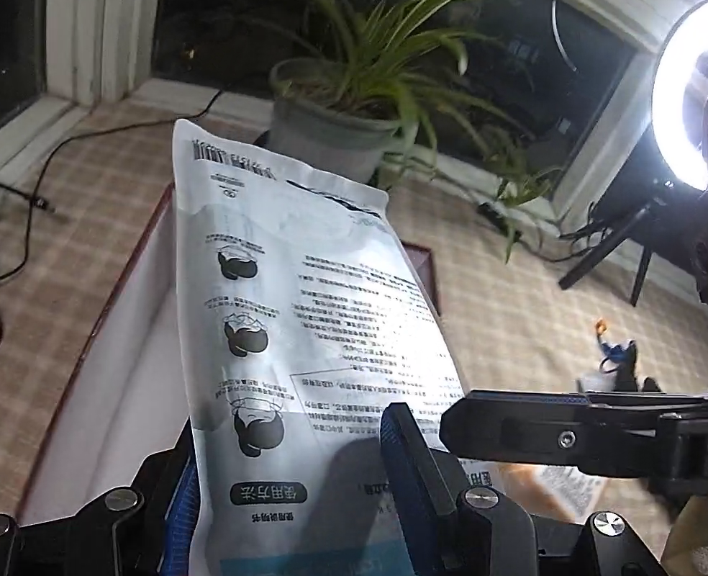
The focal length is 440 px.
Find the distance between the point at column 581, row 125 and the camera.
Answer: About 56.1 centimeters from the camera.
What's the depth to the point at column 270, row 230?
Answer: The camera is 15.3 centimeters from the point at column 270, row 230.
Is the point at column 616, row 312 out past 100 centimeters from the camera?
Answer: No.
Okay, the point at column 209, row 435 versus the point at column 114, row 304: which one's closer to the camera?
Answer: The nearer one is the point at column 209, row 435.
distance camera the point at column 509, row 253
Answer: That's 52.5 centimeters.
